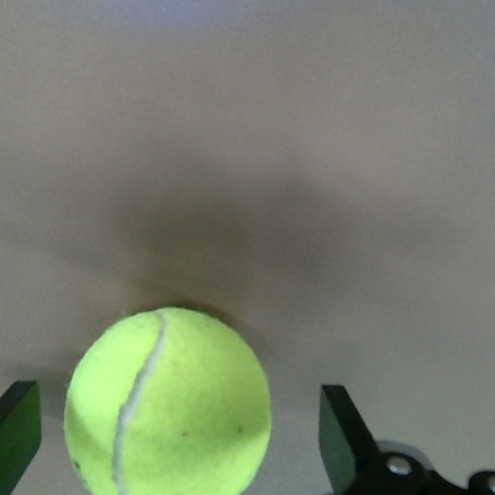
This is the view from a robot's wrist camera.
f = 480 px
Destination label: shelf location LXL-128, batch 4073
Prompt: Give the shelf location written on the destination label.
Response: The shelf location is LXL-128.

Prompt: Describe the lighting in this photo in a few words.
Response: Soft and fairly dim, with diffuse shadows

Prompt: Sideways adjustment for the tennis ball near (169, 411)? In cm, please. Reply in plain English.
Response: For the fingers to line up with the tennis ball near (169, 411), the hand should shift 0.3 cm to the left.

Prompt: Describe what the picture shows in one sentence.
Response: A yellow-green tennis ball with a pale seam sits on a plain grey surface between the two dark jaws of a gripper.

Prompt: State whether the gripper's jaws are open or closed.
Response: Open

